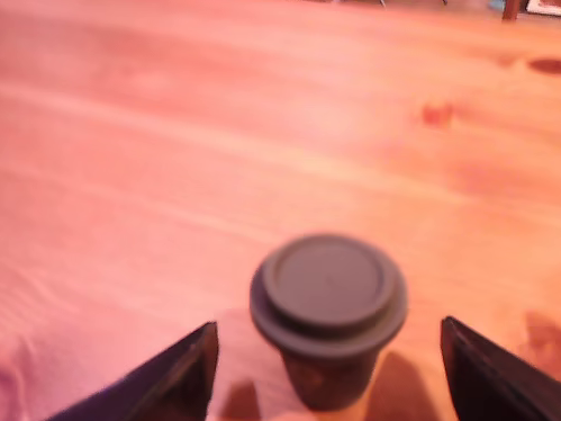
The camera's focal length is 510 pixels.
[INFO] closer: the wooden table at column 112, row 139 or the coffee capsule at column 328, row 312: The coffee capsule
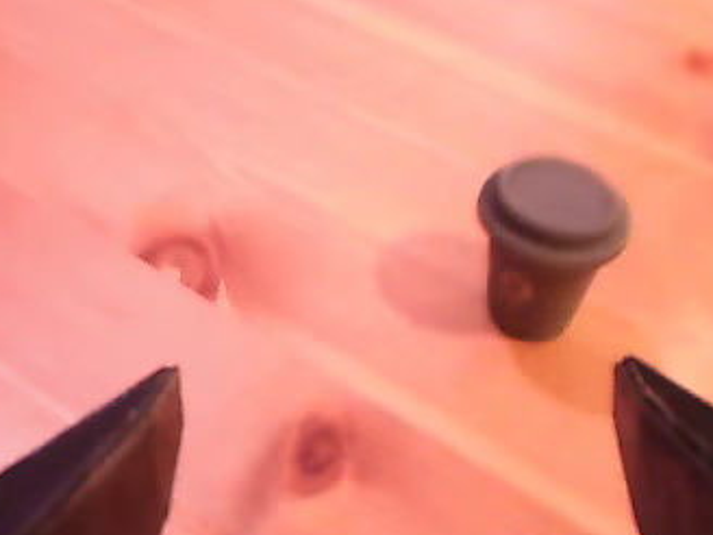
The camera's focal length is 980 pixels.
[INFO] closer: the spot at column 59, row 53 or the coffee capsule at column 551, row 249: The coffee capsule at column 551, row 249
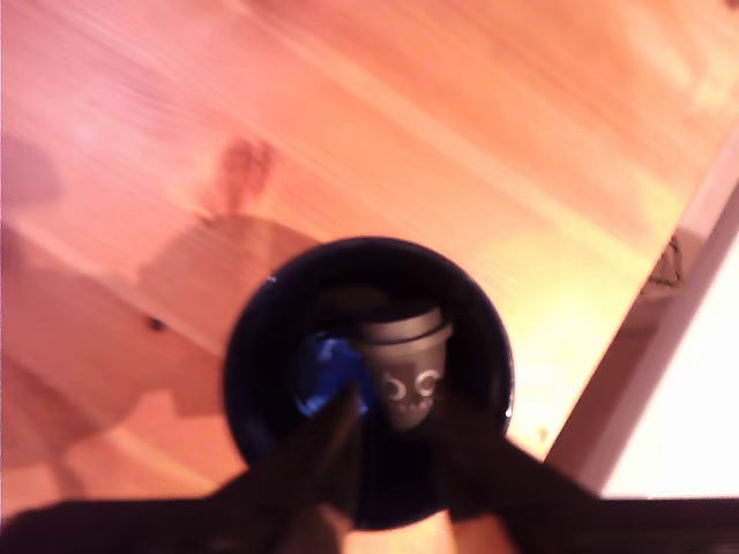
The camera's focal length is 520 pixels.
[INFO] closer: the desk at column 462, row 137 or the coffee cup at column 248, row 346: The coffee cup
